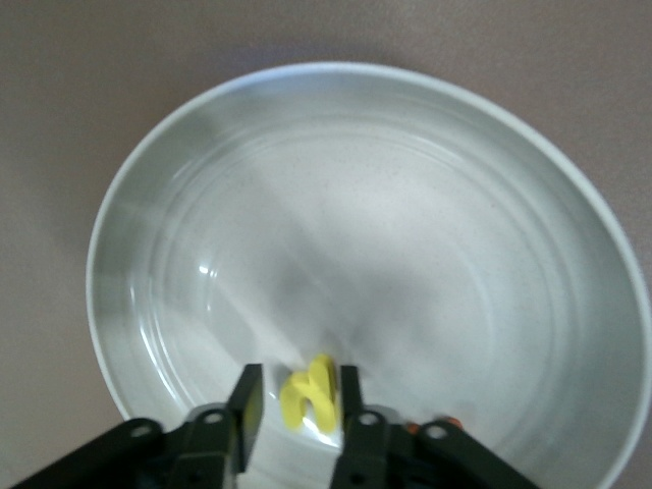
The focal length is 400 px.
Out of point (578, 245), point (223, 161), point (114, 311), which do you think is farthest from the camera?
point (114, 311)

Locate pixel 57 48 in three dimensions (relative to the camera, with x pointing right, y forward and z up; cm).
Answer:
(-10.8, 15.5, 7.9)

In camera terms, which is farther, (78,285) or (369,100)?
(78,285)

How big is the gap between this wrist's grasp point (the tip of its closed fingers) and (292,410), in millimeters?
10

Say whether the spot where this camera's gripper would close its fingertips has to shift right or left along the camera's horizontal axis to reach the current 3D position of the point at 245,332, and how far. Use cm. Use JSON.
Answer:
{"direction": "left", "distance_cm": 2.5}

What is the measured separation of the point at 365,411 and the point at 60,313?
0.166 metres

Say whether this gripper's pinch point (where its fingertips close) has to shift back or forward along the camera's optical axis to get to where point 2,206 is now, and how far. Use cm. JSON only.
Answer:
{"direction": "forward", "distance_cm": 2.2}

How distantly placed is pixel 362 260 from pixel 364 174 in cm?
3.2

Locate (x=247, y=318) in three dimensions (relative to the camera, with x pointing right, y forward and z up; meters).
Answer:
(-0.035, 0.167, -0.031)

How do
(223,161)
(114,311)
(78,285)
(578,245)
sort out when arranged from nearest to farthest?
(578,245) < (223,161) < (114,311) < (78,285)

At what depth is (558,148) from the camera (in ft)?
0.409

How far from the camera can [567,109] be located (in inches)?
4.76

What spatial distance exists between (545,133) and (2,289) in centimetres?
25.7

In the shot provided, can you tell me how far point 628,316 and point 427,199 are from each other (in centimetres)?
6.9

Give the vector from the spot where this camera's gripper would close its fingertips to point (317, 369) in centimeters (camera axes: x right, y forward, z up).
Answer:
(0.6, -0.7, 1.1)

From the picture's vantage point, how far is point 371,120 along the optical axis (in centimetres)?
12.6

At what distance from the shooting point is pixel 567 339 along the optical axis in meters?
0.133

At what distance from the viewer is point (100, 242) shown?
0.147 metres

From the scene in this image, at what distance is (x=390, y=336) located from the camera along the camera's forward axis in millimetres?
155

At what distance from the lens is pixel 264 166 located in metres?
0.144

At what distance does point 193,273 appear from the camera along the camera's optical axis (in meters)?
0.166

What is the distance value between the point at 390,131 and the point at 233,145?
0.055 meters

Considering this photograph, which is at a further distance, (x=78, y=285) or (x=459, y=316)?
(x=78, y=285)

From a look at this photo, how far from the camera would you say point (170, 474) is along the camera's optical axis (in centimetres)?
8.9

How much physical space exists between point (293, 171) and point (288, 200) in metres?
0.011

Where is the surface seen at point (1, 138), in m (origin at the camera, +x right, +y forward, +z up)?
(-0.146, 0.174, 0.048)

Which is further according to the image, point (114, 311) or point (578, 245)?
point (114, 311)
